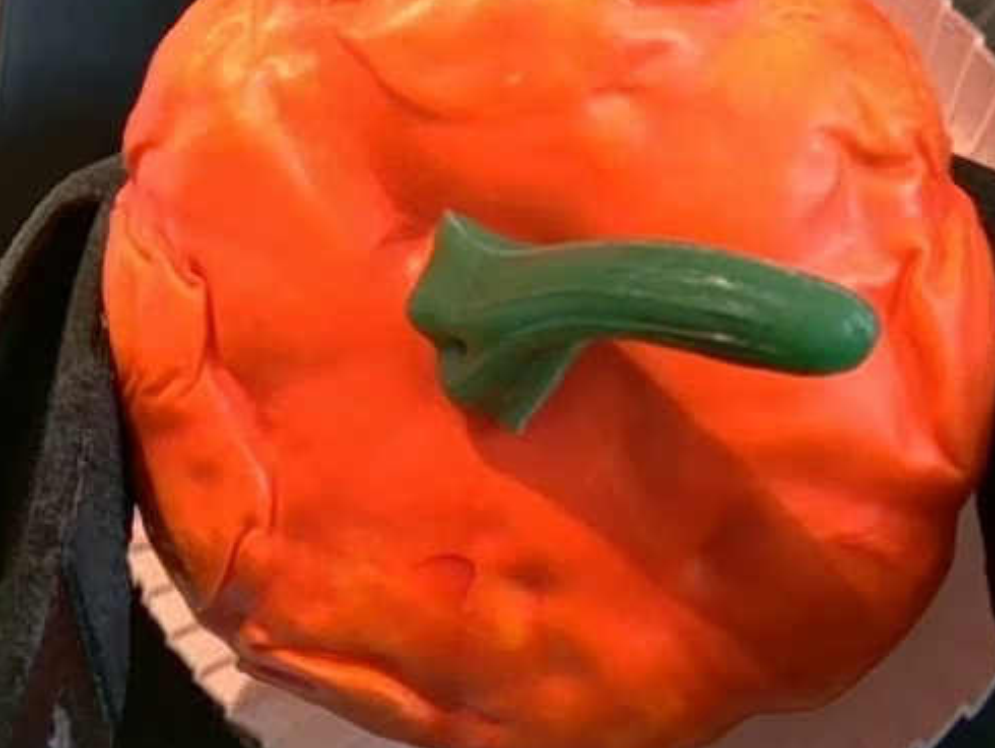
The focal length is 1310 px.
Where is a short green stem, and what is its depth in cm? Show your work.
Pixel: (510, 301)
Opposite edges: (409, 312), (850, 369)
Size in pixels = sqrt((850 - 409)^2 + (369 - 312)^2) = 445 px
Physical size ≈ 2.5 cm
Distance from the camera = focal length * physical size / size in pixels = 1310 * 2.5 / 445 = 7.4 cm
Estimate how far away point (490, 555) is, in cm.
8.1
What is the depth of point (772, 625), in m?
0.081
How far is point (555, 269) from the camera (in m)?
0.073
